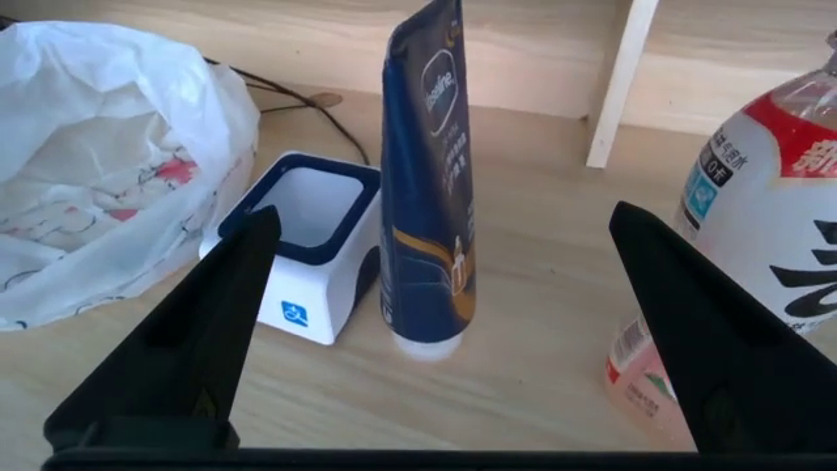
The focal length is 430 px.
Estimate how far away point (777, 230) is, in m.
0.135
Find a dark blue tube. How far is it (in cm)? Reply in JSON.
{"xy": [424, 183], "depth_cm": 16.6}
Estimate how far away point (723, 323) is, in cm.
7.9
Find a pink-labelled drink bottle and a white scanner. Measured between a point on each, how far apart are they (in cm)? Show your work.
Pink-labelled drink bottle: at (770, 262), depth: about 14.0 cm
White scanner: at (306, 242), depth: about 26.5 cm
Difference across the image: about 18.2 cm
Depth difference = 26.5 - 14.0 = 12.5 cm
Total distance = sqrt(difference across the image^2 + depth difference^2) = sqrt(18.2^2 + 12.5^2) = 22.1 cm
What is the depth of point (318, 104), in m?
0.553
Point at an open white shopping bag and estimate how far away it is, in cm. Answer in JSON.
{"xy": [105, 170], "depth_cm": 44.7}
